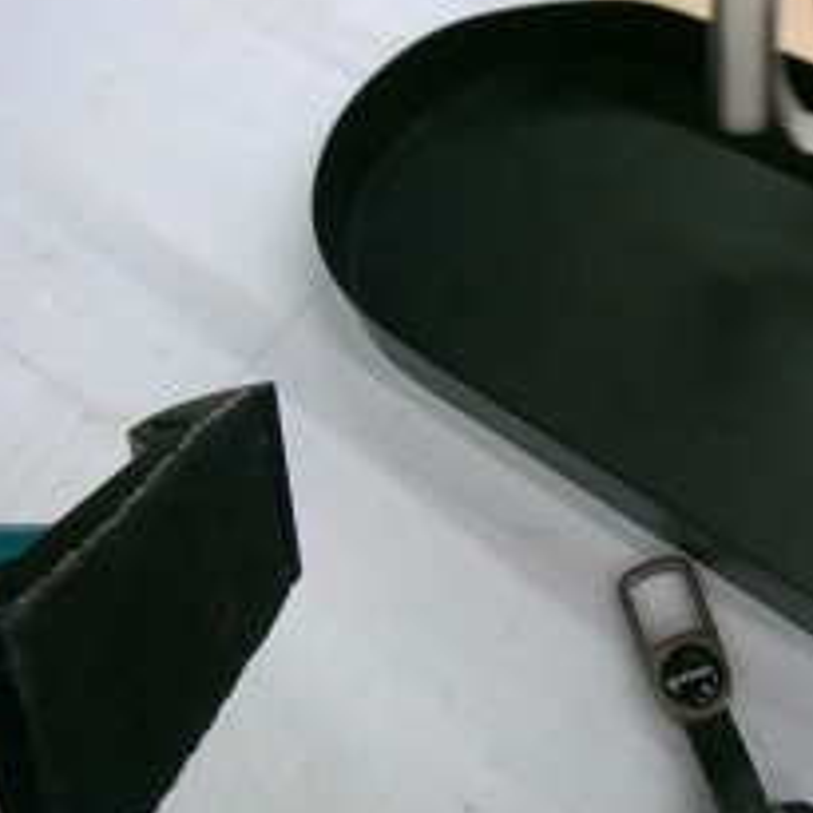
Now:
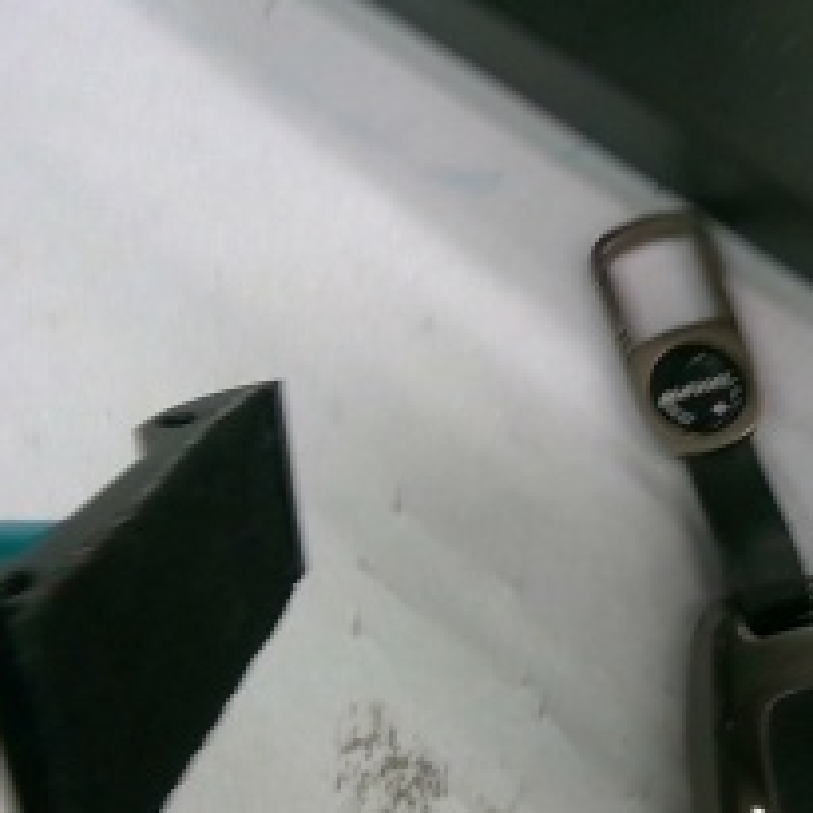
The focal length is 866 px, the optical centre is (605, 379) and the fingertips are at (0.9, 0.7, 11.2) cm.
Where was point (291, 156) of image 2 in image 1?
[415, 517]
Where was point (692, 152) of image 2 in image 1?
[674, 520]
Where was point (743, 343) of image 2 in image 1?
[720, 643]
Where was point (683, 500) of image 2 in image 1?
[685, 754]
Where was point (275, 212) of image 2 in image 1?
[404, 555]
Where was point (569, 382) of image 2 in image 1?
[606, 673]
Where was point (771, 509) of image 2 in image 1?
[744, 758]
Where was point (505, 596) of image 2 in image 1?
out of view
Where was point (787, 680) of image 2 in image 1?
out of view
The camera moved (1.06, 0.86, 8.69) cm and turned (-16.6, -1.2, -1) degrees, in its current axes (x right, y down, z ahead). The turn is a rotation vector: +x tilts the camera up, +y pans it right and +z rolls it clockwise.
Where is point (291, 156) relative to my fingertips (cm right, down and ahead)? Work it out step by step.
Same point in image 1: (415, 517)
Lens distortion: small
Without the rotation = (415, 517) rotated by (16.6, 1.2, 1) degrees = (434, 261)
Shift in x = 434 − 291 = 143 px
Pixels from centre = 434 − 605 = -171 px
Depth = (focal length × move right − pixels from centre × move ahead) ÷ shift = (866 × 1.06 − (-171) × 8.69) ÷ 143 = (917.96 − (-1485.99)) ÷ 143 = 2403.95 ÷ 143 = 16.8 cm
Right of the camera = (x − centre x) × depth ÷ focal length = (291 − 605) × 16.8 ÷ 866 = -6.1 cm
Down from the camera = (y − centre y) × depth ÷ focal length = (156 − 379) × 16.8 ÷ 866 = -4.3 cm
Offset = (right, down, depth) − fingertips = (-6.1, -4.3, 16.8) − (0.9, 0.7, 11.2) = (-7.0, -5.0, 5.6) cm
If I closed now, would that point be between the fingertips? no
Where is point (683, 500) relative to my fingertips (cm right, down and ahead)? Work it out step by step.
Same point in image 1: (685, 754)
Lens distortion: small, but there's too little parallax to triangulate reliably
Depth ≈ 14.5 cm
Right of the camera = (x − centre x) × depth ÷ focal length = (683 − 605) × 14.5 ÷ 866 = 1.3 cm
Down from the camera = (y − centre y) × depth ÷ focal length = (500 − 379) × 14.5 ÷ 866 = 2.0 cm
Offset = (right, down, depth) − fingertips = (1.3, 2.0, 14.5) − (0.9, 0.7, 11.2) = (0.4, 1.3, 3.3) cm
If I closed now, would that point be between the fingertips? no
